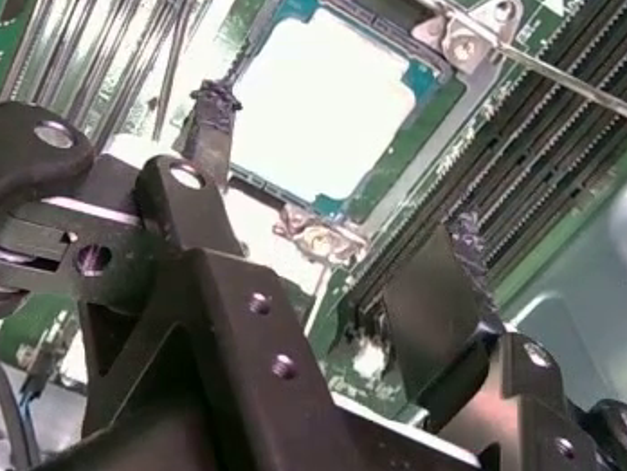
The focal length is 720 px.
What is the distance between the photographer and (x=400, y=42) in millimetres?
188

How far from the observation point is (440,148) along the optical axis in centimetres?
20.6

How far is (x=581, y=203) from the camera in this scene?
21.6 centimetres

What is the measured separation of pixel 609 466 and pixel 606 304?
4.09 inches

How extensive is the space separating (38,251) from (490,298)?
0.081 metres

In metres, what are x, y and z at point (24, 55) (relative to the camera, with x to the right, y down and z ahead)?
(-0.077, -0.048, 0.186)

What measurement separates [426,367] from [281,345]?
5.7 cm

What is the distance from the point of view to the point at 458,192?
21.2 cm

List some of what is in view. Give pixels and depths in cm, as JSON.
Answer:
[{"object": "cpu", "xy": [327, 105], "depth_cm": 19.1}]

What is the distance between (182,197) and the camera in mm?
104

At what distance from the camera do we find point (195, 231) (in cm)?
9.8

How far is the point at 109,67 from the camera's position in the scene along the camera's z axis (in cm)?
19.1

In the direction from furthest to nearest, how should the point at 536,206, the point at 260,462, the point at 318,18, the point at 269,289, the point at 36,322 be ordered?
the point at 36,322
the point at 536,206
the point at 318,18
the point at 269,289
the point at 260,462

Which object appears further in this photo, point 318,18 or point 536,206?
point 536,206

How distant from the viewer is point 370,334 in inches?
9.10

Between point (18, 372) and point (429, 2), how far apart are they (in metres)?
0.186

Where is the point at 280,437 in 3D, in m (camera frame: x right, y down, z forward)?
(-0.003, 0.019, 0.068)

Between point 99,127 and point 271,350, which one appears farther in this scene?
point 99,127
